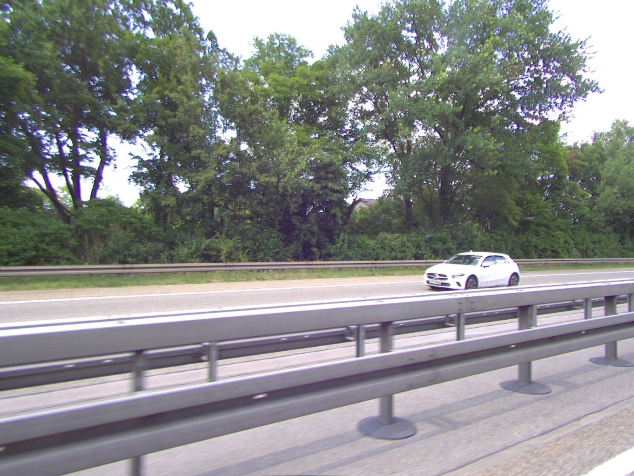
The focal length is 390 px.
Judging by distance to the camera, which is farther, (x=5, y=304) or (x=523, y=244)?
(x=523, y=244)

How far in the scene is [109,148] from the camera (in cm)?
1921

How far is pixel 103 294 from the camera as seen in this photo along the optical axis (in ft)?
37.5

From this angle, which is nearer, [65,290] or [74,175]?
[65,290]

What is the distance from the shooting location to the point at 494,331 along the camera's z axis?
25.7ft

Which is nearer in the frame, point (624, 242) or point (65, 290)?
point (65, 290)

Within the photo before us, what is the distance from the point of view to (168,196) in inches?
727

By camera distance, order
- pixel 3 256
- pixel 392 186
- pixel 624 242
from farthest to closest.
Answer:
1. pixel 624 242
2. pixel 392 186
3. pixel 3 256

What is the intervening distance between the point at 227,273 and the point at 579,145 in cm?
4032

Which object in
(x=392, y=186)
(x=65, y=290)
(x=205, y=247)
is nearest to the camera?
(x=65, y=290)

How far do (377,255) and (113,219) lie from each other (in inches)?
583

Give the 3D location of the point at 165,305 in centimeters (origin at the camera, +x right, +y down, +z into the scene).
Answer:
(-398, 169, 1010)

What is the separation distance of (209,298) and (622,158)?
43.2m

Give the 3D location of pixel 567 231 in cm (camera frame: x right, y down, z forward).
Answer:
(2275, -59, 3613)

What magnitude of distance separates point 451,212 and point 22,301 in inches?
1312

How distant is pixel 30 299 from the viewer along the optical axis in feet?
33.7

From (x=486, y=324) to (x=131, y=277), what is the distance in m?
12.2

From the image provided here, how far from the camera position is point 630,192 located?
37.5 metres

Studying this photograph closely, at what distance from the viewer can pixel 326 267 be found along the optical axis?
19.9m

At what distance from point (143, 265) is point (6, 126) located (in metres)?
8.10

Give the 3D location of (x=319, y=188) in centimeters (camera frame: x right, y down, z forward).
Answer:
(14, -255, 2099)

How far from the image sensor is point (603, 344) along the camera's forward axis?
5416mm

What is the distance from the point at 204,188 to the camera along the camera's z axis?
64.6 feet
